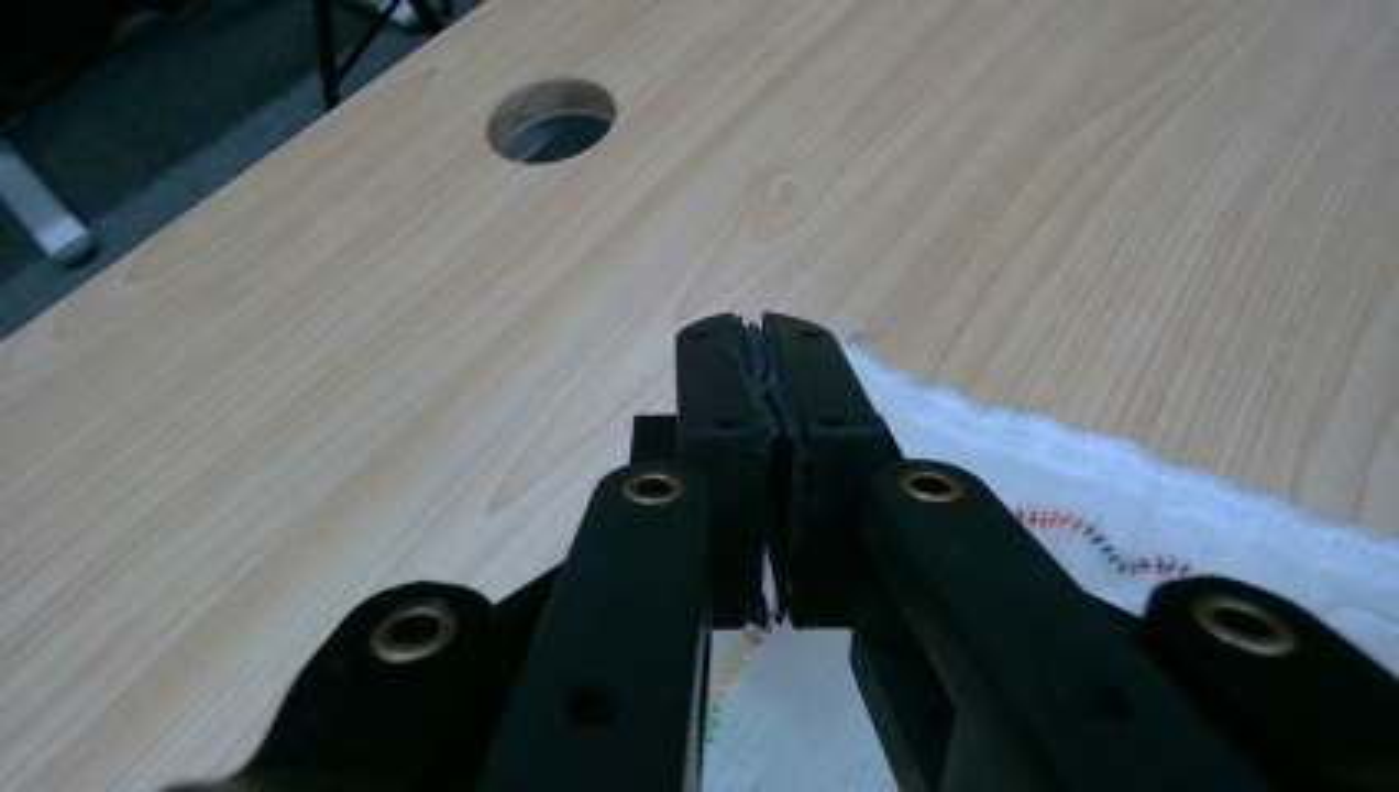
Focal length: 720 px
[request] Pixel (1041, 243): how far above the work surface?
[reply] It's 0.0 inches up.
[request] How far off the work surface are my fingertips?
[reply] The tips are 3.2 inches up.
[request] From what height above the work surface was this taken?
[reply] The camera is at 6.7 inches.
